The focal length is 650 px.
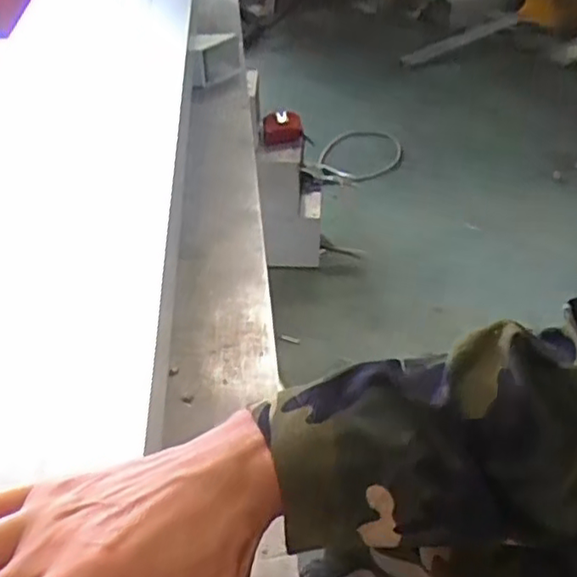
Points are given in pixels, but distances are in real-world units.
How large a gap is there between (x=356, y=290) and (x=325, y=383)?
84.0cm

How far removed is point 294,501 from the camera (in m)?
0.303

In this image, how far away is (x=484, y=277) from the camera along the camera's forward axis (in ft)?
4.595

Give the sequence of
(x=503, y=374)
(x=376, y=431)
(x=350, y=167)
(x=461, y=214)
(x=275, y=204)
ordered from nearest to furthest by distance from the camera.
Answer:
(x=376, y=431) < (x=503, y=374) < (x=275, y=204) < (x=461, y=214) < (x=350, y=167)

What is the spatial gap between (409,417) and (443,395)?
0.021 m

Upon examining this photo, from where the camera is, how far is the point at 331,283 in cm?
119.6

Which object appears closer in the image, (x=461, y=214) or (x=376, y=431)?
(x=376, y=431)

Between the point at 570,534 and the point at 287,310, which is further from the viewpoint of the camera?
the point at 287,310

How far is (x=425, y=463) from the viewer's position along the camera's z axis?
1.042ft

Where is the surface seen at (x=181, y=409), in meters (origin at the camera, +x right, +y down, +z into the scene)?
(-0.079, 0.090, 0.482)

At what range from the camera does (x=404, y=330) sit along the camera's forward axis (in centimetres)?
117.5

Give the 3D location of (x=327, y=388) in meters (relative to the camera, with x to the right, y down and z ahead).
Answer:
(0.020, 0.050, 0.326)

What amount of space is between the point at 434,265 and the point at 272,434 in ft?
3.944

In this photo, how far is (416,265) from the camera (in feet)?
4.725

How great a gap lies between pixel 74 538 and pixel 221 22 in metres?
0.935

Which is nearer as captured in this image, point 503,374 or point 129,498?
point 129,498

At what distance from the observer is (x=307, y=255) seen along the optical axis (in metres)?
1.189

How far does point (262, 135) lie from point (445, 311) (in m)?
0.448

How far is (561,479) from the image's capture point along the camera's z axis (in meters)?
0.348

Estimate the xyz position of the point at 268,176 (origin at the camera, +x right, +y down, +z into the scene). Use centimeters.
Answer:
(-3.3, -18.6, 107.8)

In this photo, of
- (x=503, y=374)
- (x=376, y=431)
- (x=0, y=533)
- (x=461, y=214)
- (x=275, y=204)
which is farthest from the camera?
(x=461, y=214)

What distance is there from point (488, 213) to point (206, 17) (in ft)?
2.311

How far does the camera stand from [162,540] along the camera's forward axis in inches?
10.29
